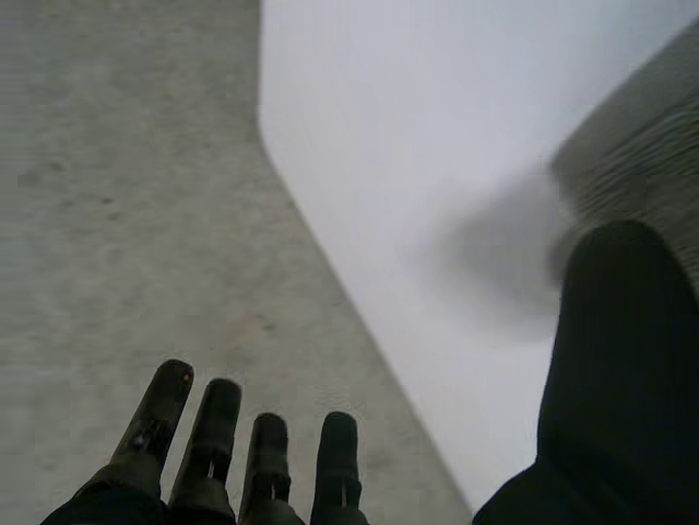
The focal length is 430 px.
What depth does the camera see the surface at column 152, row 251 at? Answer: Approximately 52.5 centimetres.
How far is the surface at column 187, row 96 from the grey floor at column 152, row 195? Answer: Approximately 15.8 centimetres.
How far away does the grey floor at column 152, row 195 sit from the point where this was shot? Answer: Approximately 54.7 centimetres.
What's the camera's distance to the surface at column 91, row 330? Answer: Approximately 48.4 centimetres.
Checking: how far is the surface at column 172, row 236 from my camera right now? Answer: Approximately 53.6 centimetres.
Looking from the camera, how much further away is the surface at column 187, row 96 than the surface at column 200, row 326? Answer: Approximately 9.0 centimetres.
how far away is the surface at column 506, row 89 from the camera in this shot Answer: Approximately 19.1 centimetres.
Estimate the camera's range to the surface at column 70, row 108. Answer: Approximately 55.9 centimetres.
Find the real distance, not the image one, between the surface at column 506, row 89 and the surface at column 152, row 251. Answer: Approximately 46.3 centimetres.
